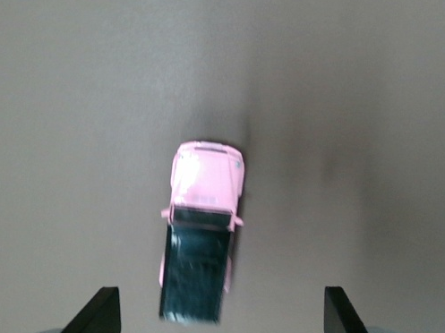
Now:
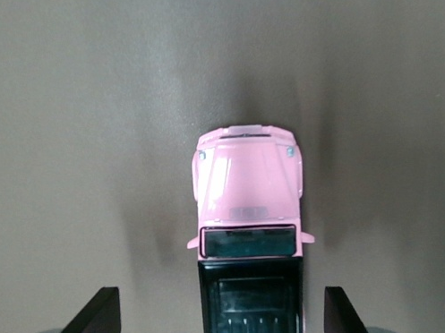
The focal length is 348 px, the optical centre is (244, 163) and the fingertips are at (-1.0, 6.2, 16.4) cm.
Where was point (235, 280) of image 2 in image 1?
[189, 239]
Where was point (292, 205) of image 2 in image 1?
[232, 199]
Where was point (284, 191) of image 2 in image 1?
[229, 189]
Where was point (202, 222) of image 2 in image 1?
[173, 201]
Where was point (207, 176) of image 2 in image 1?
[182, 172]
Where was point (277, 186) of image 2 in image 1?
[225, 186]
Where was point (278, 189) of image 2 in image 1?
[225, 188]
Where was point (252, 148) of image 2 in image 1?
[214, 158]
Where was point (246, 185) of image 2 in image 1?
[206, 182]
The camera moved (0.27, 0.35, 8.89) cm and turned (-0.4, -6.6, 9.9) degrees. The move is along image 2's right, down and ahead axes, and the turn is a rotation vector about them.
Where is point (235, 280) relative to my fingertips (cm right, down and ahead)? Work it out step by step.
Same point in image 1: (189, 239)
Lens distortion: small
Without the rotation = (189, 239) rotated by (0.4, 6.6, -9.9) degrees = (243, 241)
Disparity in y = 241 - 280 = -39 px
Pixels from centre = 241 - 163 = 78 px
Depth = (focal length * move down - pixels from centre * move ahead) / disparity = (348 * 0.35 - 78 * 8.89) / (-39) = (121.8 - 693.42) / (-39) = -571.62 / (-39) = 14.7 cm
Right of the camera = (x - centre x) * depth / focal length = (235 - 244) * 14.7 / 348 = -0.4 cm
Down from the camera = (y - centre y) * depth / focal length = (280 - 163) * 14.7 / 348 = 4.9 cm
Offset = (right, down, depth) - fingertips = (-0.4, 4.9, 14.7) - (-1.0, 6.2, 16.4) = (0.6, -1.3, -1.7) cm
Would closing now pinch that exact spot? maybe
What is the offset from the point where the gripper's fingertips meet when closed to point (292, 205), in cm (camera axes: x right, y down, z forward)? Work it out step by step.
Same point in image 1: (232, 199)
Lens distortion: small
Without the rotation = (232, 199) rotated by (0.4, 6.6, -9.9) degrees = (278, 195)
Disparity in x = 278 - 292 = -14 px
Pixels from centre = 278 - 244 = 34 px
Depth = (focal length * move right - pixels from centre * move ahead) / disparity = (348 * 0.27 - 34 * 8.89) / (-14) = (93.96 - 302.26) / (-14) = -208.3 / (-14) = 14.9 cm
Right of the camera = (x - centre x) * depth / focal length = (292 - 244) * 14.9 / 348 = 2.1 cm
Down from the camera = (y - centre y) * depth / focal length = (205 - 163) * 14.9 / 348 = 1.8 cm
Offset = (right, down, depth) - fingertips = (2.1, 1.8, 14.9) - (-1.0, 6.2, 16.4) = (3.1, -4.4, -1.5) cm
Would closing now pinch that exact spot? no
